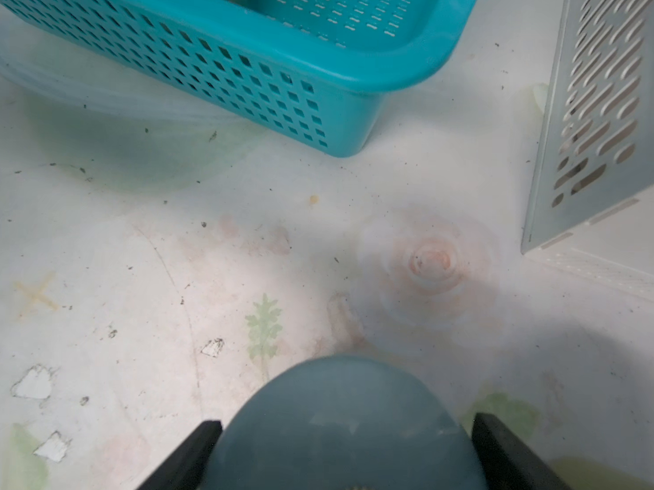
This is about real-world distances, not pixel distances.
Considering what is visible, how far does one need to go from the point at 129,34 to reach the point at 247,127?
7.8 centimetres

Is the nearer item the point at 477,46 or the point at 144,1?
the point at 144,1

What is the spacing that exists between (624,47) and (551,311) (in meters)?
0.144

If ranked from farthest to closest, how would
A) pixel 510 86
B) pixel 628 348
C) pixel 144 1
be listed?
pixel 510 86
pixel 628 348
pixel 144 1

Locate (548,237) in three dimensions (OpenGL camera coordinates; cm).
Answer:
(13.0, 0.4, -17.0)

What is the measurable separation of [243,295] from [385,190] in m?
0.115

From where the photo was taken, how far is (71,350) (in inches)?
7.08

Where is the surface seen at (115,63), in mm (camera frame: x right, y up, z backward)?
(-163, 130, -243)

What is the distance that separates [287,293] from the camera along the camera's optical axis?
187 millimetres

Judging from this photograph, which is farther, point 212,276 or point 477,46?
point 477,46

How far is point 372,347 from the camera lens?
176 millimetres

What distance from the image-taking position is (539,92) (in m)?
0.230

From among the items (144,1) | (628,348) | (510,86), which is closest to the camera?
(144,1)

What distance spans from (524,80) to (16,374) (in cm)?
38.8

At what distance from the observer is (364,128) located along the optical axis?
17.5 centimetres

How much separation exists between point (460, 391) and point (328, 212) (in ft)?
0.428

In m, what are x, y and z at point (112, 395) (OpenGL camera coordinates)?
(-0.122, -0.080, -0.172)

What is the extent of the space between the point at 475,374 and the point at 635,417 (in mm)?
93

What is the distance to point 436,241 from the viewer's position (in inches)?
7.70

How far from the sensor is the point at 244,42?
0.113 meters

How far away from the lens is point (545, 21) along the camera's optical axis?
0.251 meters

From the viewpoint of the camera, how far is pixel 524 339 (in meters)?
0.176
